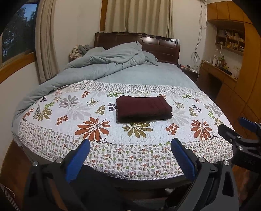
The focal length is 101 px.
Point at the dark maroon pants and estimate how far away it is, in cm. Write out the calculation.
Position in the image: (143, 108)
Edges: (116, 109), (170, 106)
Apparent size = √((170 - 116)² + (109 - 106)²) = 54 px
Physical size ≈ 32.0 cm
Depth = focal length · physical size / apparent size = 101 · 32.0 / 54 = 59.9 cm
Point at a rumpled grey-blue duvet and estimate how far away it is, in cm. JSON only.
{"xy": [101, 65], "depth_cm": 108.1}
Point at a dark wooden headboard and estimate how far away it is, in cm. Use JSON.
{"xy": [159, 47], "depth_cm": 170.9}
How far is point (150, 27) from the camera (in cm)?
145.8
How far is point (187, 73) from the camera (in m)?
1.771
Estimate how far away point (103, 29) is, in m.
1.554
